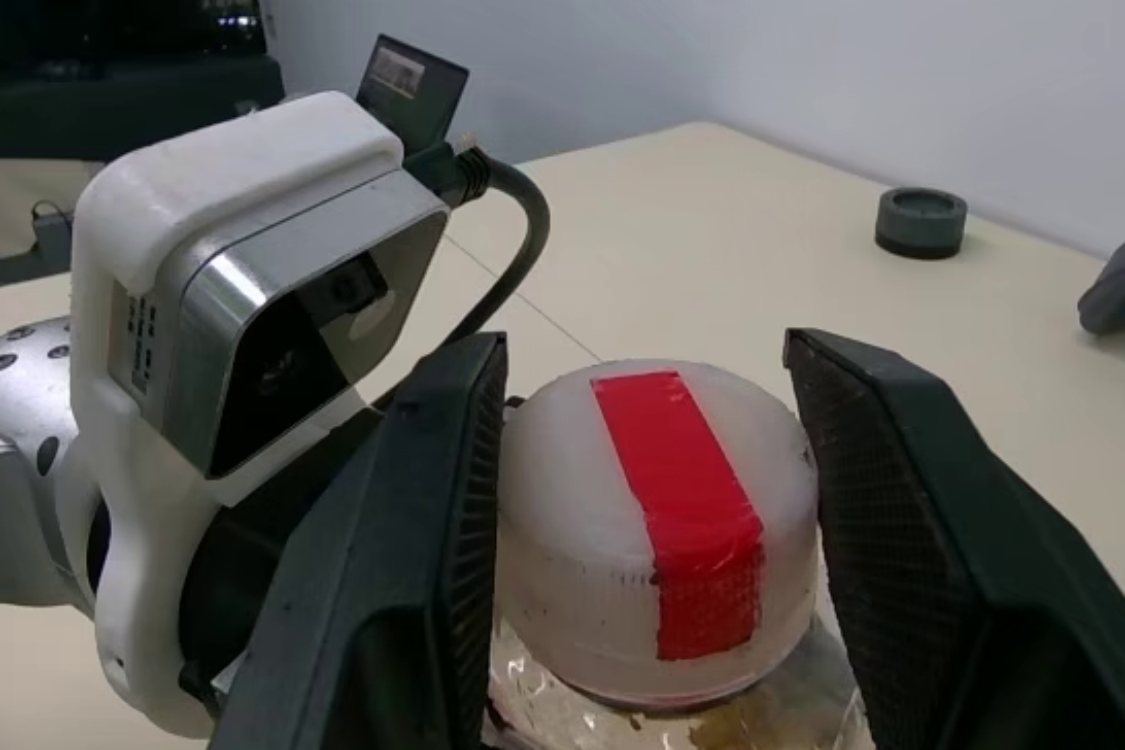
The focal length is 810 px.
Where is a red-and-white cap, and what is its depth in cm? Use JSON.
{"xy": [658, 549], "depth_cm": 8.1}
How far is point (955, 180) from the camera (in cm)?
62.9
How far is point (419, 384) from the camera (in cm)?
8.2
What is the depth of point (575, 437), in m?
0.09
